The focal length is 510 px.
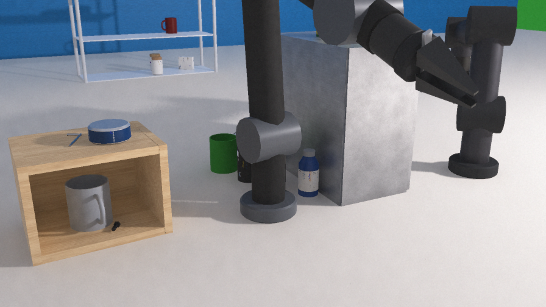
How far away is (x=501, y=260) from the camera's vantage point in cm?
99.5

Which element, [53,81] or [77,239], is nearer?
[77,239]

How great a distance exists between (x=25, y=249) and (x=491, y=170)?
117.2cm

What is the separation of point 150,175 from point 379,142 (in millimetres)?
543

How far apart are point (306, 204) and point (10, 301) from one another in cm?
66.0

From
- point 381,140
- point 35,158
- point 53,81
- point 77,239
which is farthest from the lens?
point 53,81

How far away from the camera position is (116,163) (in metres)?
1.212

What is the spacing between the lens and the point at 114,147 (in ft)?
3.334

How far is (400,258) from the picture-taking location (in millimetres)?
1000

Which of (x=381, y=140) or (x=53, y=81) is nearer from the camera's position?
(x=381, y=140)

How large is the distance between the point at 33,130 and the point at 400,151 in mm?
1321

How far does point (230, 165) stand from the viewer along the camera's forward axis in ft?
4.698

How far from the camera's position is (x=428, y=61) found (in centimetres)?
71.4

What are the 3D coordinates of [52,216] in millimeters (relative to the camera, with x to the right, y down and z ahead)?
(-494, 141, 1135)

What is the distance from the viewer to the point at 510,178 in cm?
140.9

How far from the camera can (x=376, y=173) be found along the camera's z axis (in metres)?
1.250

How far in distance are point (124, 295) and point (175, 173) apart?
58.3 centimetres

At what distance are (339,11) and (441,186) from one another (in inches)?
28.22

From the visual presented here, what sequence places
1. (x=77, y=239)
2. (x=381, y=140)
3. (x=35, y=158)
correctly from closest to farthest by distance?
(x=35, y=158) → (x=77, y=239) → (x=381, y=140)

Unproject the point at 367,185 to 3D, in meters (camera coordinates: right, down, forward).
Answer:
(0.231, 0.079, 1.247)

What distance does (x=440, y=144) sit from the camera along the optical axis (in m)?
1.701

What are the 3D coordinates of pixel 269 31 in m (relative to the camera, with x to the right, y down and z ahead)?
(-0.007, -0.253, 1.052)

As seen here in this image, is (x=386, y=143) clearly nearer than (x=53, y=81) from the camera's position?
Yes
